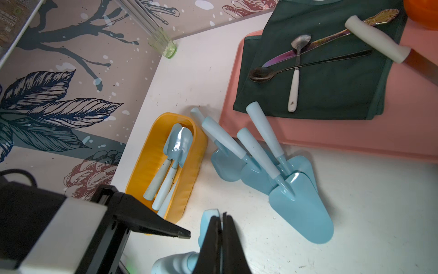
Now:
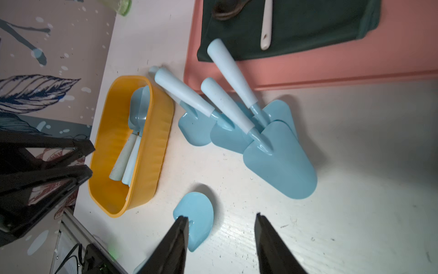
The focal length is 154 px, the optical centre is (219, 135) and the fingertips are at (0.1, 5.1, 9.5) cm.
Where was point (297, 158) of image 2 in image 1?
[316, 207]
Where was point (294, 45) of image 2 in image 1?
[315, 114]
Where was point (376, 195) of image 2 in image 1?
[384, 250]
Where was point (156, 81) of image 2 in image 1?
[202, 126]
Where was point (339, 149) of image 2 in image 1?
[352, 205]
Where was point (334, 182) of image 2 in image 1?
[347, 232]
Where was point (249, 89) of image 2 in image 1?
[277, 142]
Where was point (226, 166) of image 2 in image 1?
[251, 203]
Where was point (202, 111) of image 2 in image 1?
[235, 153]
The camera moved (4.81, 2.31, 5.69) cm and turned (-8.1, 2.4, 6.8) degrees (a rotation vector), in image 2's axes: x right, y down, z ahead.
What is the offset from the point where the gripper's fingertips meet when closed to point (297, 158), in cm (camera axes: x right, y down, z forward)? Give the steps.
In image 1: (316, 207)
Lens distortion: small
With the camera's turn undone = (316, 207) rotated by (8.1, -2.4, -6.8) degrees = (309, 170)
Parallax in x = 309 − 297 = 12 px
Pixels from centre = 309 − 219 = 90 px
Depth = (focal length × move right − pixels from centre × move ahead) ÷ parallax = (154 × 4.81 − 90 × 5.69) ÷ 12 = (740.74 − 512.1) ÷ 12 = 228.64 ÷ 12 = 19.1 cm
Right of the camera ≈ 9.6 cm
Down from the camera ≈ 2.6 cm
From the fingertips = (right, down, depth) − fingertips = (9.6, 2.6, 19.1) − (0.1, 5.1, 9.5) = (9.5, -2.5, 9.6) cm
Between the fingers? no
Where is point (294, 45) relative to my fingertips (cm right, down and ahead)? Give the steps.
In image 1: (315, 114)
Lens distortion: small, but non-square pixels can throw off triangulation
Depth ≈ 21.0 cm
Right of the camera ≈ 10.3 cm
Down from the camera ≈ -11.4 cm
From the fingertips = (right, down, depth) − fingertips = (10.3, -11.4, 21.0) − (0.1, 5.1, 9.5) = (10.2, -16.5, 11.5) cm
Between the fingers? no
